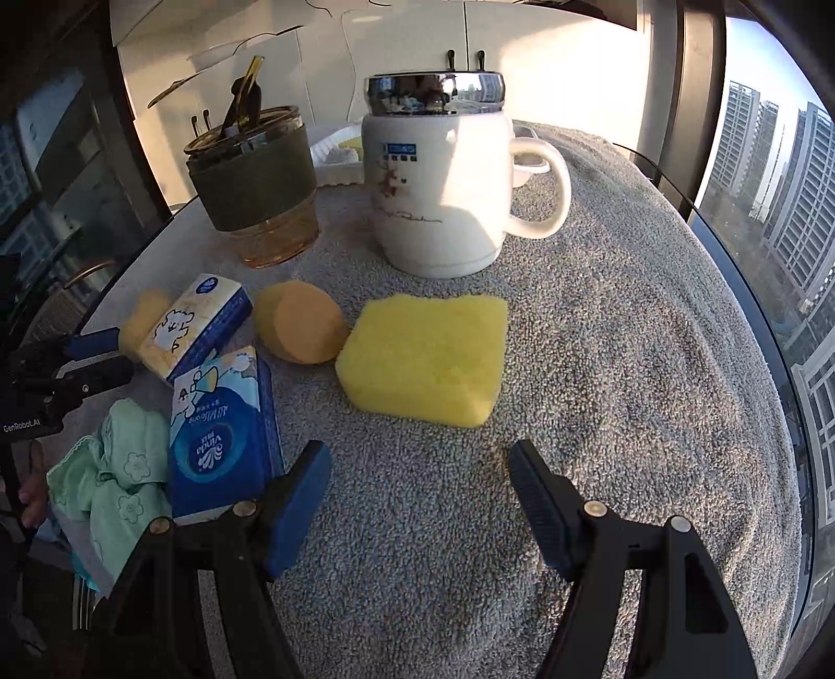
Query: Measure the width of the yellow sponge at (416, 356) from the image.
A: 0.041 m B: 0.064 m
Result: B
